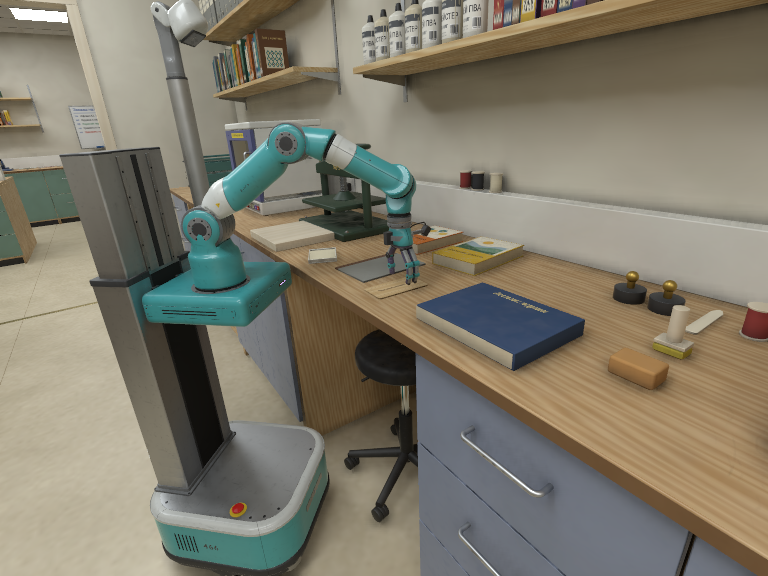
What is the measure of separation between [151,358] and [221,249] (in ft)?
1.165

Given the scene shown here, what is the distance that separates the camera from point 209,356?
1.326 m

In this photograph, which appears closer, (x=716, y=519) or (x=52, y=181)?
(x=716, y=519)

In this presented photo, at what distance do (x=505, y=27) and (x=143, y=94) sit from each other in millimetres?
3141

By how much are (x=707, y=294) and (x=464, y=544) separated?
761 millimetres

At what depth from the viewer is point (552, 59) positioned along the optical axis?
112.7 centimetres

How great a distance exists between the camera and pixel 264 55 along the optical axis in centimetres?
224.2

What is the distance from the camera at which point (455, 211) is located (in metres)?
1.509

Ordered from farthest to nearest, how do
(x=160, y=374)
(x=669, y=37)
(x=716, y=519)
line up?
(x=160, y=374), (x=669, y=37), (x=716, y=519)

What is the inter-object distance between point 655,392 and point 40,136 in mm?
8876

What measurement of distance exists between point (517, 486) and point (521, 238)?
0.809m

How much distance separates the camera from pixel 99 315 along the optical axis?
3133 mm

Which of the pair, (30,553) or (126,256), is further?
(30,553)

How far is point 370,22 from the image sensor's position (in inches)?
56.34

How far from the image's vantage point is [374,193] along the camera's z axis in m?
1.931

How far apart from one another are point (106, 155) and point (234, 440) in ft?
3.241

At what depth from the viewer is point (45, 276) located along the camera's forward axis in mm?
4098

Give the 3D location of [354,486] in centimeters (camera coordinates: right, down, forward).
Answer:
(-11.0, 74.3, 153.7)

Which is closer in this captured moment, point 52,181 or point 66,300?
point 66,300

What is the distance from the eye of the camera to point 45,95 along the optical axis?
21.472 ft

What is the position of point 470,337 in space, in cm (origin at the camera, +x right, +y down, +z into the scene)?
(15.9, 9.1, 75.4)

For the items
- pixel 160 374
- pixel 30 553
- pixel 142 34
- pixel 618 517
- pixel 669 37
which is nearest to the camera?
pixel 618 517

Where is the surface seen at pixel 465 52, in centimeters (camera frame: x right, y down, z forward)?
(22.8, -66.0, 115.1)
